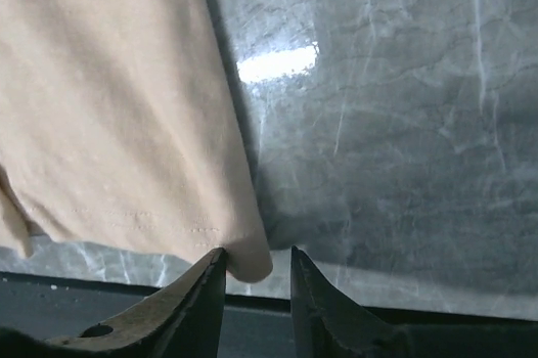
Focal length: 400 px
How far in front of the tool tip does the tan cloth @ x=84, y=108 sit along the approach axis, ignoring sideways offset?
Approx. 4.1 cm
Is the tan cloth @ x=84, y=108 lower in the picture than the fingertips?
No
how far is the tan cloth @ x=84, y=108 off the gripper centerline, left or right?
Left: 6.4 cm
